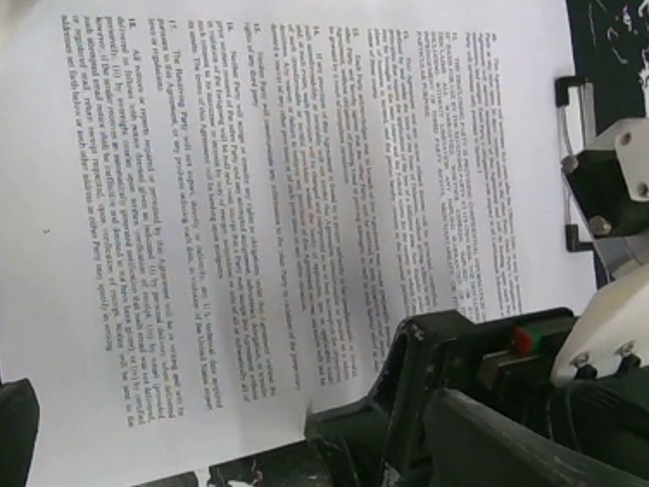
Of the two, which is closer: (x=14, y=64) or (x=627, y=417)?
(x=627, y=417)

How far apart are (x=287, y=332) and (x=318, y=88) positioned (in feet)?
0.36

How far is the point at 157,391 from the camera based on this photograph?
264 millimetres

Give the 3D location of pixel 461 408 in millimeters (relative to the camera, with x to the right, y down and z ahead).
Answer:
(27, 33, 134)

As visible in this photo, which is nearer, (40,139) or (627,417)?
(627,417)

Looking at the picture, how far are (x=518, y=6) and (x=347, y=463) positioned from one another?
0.861ft

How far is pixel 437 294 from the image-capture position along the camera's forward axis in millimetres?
343

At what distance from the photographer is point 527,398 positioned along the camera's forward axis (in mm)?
200

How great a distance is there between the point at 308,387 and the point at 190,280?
0.07 metres

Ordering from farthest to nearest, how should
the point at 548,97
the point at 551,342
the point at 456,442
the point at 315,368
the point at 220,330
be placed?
the point at 548,97 > the point at 315,368 > the point at 220,330 > the point at 551,342 > the point at 456,442

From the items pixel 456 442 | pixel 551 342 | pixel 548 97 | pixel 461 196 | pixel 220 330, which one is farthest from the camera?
pixel 548 97

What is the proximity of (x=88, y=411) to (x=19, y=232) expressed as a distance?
0.07 meters

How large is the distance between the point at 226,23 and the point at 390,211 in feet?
0.37

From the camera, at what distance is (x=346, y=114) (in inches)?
12.63

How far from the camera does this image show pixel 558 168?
39.4cm

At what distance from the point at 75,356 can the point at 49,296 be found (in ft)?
0.08

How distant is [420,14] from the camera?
1.143 feet

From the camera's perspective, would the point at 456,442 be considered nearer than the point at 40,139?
Yes

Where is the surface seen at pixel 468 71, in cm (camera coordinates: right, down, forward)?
(7.2, -8.6, 36.3)

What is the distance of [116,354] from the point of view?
0.841 feet

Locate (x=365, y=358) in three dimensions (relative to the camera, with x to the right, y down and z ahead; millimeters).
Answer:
(19, 54, 318)

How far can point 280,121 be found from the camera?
303 millimetres

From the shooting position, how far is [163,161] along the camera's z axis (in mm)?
273
